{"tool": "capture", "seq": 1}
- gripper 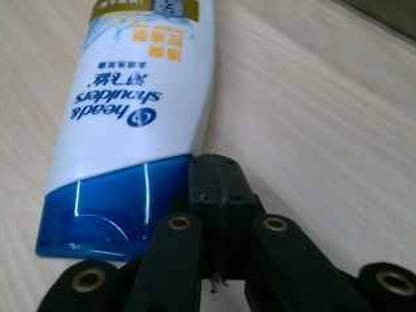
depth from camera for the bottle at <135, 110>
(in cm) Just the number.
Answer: 11.2
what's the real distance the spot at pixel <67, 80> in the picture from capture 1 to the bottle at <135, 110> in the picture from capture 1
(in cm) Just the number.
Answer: 6.6
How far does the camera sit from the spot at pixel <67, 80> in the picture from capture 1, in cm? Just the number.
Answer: 15.0
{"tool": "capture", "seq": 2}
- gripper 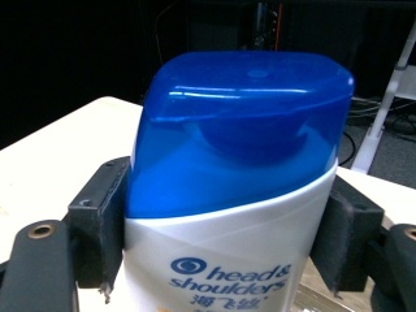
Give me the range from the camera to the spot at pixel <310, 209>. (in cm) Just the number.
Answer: 7.1
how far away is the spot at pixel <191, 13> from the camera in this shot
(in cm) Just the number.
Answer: 142.5
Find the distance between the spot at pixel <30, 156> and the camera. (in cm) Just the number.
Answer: 44.6
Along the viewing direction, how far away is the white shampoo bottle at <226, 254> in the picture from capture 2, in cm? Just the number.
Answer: 7.0
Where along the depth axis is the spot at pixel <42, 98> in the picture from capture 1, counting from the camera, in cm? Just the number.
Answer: 14.7
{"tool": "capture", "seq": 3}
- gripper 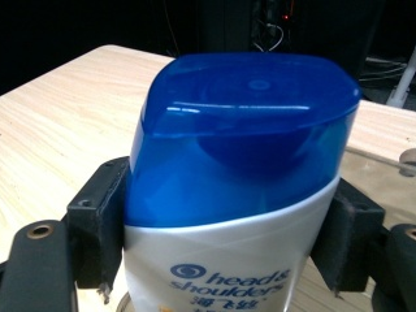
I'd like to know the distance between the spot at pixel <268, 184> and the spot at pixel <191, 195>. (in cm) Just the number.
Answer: 1.7
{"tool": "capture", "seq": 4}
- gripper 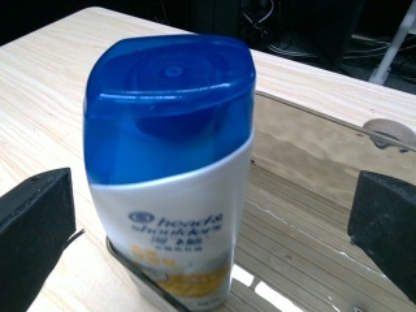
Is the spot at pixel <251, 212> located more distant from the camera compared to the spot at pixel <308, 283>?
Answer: yes
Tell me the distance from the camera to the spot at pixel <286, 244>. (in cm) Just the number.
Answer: 21.8
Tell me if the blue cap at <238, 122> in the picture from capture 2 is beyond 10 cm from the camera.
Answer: no
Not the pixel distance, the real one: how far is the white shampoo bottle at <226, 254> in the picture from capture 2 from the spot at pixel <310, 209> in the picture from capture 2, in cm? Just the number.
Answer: 2.3
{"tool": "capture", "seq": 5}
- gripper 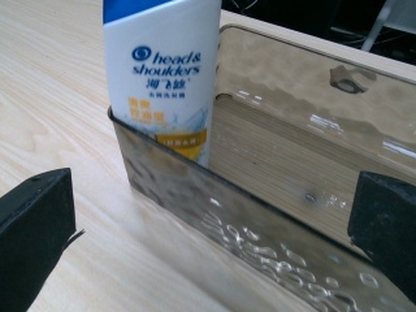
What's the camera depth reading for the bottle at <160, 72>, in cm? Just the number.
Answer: 13.4
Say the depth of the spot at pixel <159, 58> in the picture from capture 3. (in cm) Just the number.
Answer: 47.5
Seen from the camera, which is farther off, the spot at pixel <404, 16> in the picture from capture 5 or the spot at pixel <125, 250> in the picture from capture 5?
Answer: spot at pixel <404, 16> in the picture from capture 5
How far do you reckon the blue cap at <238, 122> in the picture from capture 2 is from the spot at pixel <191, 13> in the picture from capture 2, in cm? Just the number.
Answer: 154.6
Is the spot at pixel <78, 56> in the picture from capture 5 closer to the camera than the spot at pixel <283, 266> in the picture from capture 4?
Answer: no
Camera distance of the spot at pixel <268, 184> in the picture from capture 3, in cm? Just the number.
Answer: 6.3
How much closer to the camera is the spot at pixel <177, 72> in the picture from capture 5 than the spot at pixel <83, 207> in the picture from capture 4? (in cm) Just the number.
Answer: 10.2
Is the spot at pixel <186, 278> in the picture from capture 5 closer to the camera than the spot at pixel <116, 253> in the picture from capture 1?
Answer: no
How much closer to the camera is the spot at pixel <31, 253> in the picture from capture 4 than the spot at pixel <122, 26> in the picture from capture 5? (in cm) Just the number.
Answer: 5.5
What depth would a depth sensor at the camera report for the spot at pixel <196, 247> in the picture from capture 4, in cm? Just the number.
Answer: 11.1
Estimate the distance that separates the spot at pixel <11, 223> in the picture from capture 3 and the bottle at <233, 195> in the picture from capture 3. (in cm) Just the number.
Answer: 26.5
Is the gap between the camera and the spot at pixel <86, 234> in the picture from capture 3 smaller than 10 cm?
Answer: yes
